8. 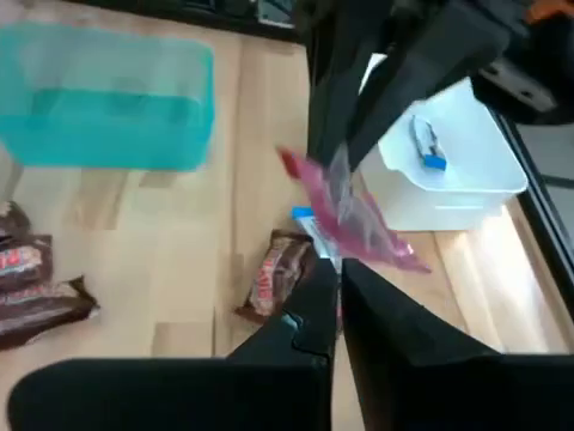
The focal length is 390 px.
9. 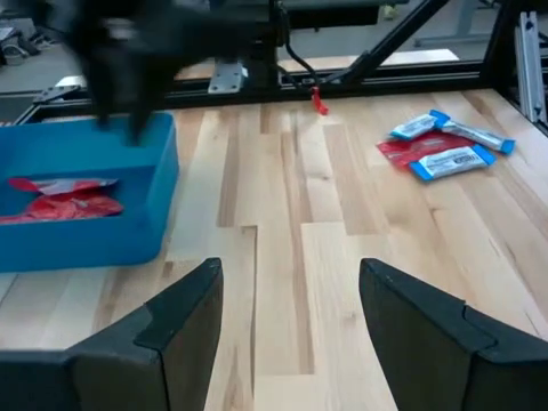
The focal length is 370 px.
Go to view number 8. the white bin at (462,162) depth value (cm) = 45.2
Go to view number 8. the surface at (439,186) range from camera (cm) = 44.5
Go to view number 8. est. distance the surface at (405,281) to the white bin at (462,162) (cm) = 17.8
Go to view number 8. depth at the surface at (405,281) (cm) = 37.1
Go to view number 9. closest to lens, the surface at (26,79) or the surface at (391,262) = surface at (391,262)
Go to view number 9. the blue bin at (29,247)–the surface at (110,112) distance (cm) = 14.3
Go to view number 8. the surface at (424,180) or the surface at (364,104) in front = surface at (364,104)
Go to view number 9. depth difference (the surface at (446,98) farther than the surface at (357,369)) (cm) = 30.3
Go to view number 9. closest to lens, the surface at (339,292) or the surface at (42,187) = surface at (339,292)
